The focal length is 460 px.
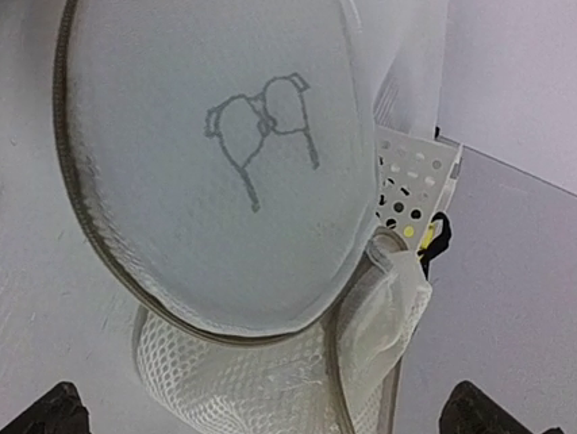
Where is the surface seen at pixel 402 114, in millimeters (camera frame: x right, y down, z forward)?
(130, -115, 507)

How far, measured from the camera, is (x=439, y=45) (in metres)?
0.553

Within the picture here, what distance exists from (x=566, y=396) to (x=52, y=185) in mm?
935

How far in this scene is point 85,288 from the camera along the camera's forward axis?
0.156 metres

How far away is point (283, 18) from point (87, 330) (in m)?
0.141

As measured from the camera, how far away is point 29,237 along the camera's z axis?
0.402ft

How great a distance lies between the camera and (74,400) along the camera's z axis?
9.2 centimetres

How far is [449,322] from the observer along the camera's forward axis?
0.836 metres

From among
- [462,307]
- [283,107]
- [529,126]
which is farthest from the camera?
[462,307]

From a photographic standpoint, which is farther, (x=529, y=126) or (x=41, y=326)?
(x=529, y=126)

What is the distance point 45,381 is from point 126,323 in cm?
4.6

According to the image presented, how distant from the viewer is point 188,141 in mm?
130

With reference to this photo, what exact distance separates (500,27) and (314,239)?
56.0 cm

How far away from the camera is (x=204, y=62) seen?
0.132 m

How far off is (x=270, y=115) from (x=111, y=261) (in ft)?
0.283

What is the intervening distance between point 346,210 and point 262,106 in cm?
5.9

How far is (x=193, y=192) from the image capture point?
131 millimetres

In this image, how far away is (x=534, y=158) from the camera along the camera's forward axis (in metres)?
0.822

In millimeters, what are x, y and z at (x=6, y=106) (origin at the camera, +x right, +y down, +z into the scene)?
(-70, -26, 98)

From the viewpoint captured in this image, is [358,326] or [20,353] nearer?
[20,353]

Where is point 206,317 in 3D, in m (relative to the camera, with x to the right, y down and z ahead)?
(-0.022, 0.027, 0.123)

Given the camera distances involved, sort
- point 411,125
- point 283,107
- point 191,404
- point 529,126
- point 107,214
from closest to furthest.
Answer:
point 107,214 < point 283,107 < point 191,404 < point 411,125 < point 529,126

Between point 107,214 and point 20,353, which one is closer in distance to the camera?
point 107,214
